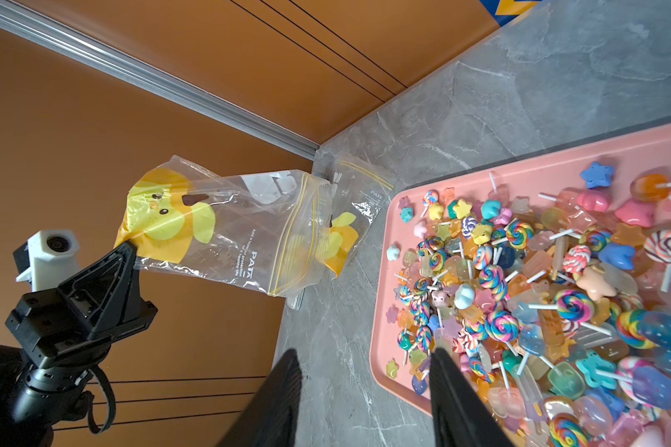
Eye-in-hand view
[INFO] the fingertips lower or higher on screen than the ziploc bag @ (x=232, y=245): lower
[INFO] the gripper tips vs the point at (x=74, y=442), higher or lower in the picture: higher
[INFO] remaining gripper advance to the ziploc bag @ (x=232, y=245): 23cm
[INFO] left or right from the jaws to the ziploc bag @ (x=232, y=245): left
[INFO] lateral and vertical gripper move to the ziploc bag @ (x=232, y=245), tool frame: 17cm to the left, then 11cm down
